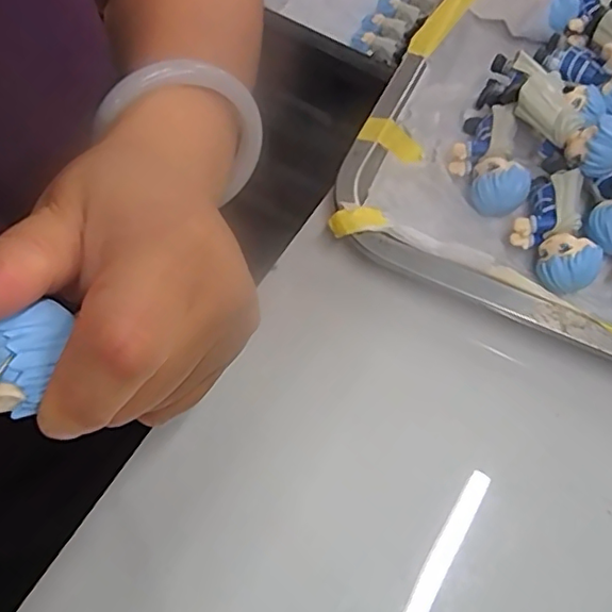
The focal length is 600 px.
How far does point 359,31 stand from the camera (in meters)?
0.685

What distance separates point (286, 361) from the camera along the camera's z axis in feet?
0.923

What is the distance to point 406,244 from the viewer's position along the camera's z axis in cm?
27.2

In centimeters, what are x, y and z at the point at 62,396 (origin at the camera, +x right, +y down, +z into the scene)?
(-5.1, 1.9, 12.5)

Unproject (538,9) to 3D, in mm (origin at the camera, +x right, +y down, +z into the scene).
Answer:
(130, -166, 330)

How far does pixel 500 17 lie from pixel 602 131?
121mm

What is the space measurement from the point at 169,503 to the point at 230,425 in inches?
1.65

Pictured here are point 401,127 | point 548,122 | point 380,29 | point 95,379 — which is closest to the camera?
point 95,379

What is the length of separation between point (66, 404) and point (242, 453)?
15.2cm

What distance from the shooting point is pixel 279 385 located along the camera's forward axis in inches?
10.96

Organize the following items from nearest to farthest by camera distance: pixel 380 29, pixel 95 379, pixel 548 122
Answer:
pixel 95 379, pixel 548 122, pixel 380 29

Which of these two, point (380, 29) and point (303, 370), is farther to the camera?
point (380, 29)

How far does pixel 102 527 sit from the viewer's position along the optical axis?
0.817ft

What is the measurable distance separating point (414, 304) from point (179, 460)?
0.129 metres

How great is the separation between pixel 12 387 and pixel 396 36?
0.636 meters

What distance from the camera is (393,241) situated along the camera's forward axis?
0.272 m

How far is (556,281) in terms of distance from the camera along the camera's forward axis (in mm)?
268

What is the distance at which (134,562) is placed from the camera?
24.4 centimetres

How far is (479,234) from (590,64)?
11.5 cm

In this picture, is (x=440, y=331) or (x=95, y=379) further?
(x=440, y=331)

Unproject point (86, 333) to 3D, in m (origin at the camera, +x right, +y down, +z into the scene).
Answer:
(-0.043, 0.005, 0.118)

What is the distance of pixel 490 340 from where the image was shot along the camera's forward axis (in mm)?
279
